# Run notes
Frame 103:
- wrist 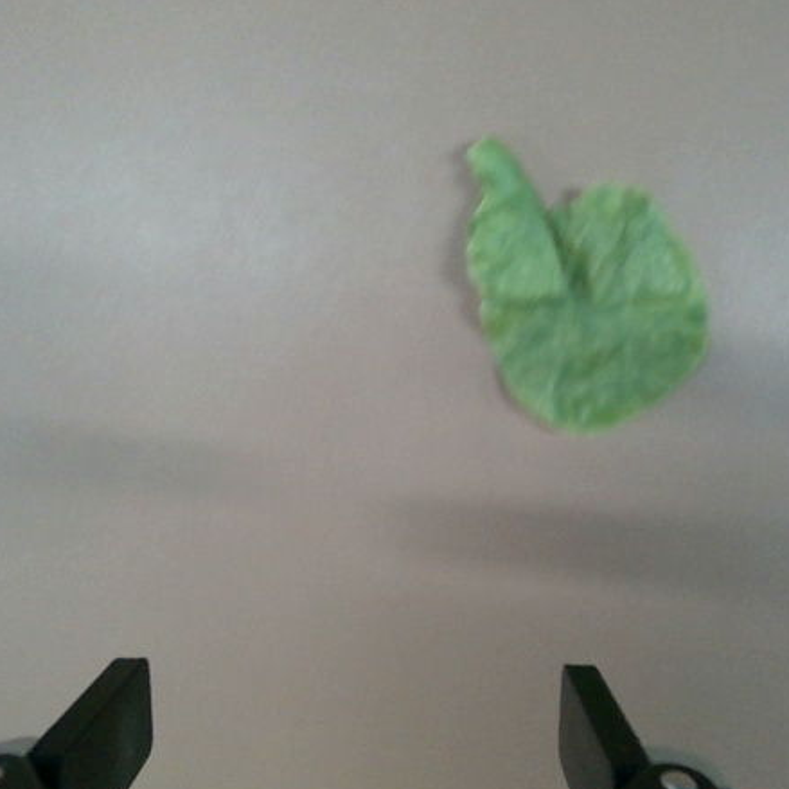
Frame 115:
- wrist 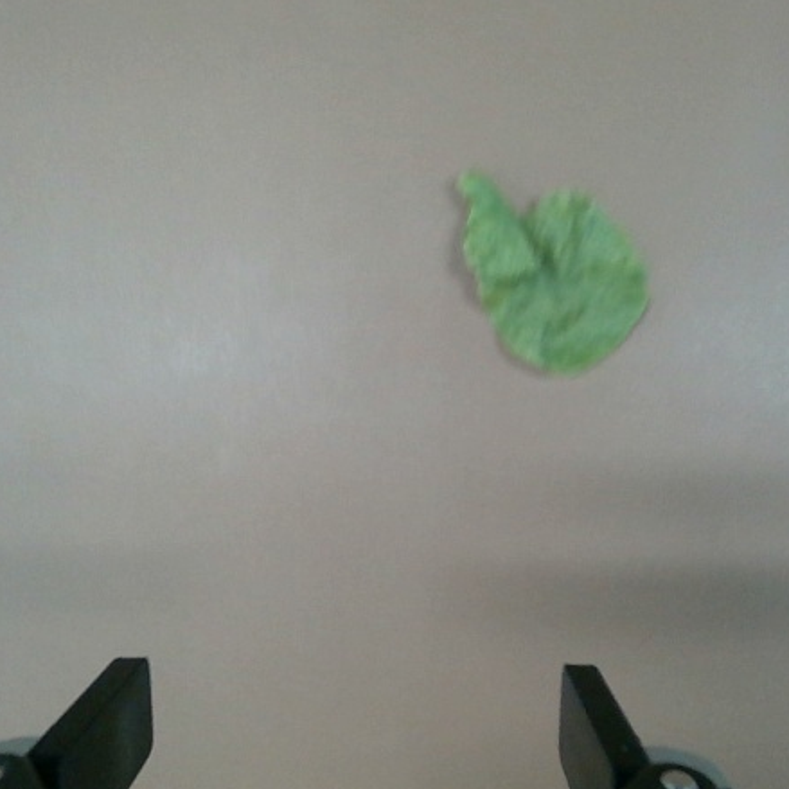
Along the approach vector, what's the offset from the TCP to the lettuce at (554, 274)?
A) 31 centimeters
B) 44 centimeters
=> A
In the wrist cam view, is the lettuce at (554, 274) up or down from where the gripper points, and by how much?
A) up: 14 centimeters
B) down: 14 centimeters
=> A
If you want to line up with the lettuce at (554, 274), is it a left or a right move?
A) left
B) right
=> B
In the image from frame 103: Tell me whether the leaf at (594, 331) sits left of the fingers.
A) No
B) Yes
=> A
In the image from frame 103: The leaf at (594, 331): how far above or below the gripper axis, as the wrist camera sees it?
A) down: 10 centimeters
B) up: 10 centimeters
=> B
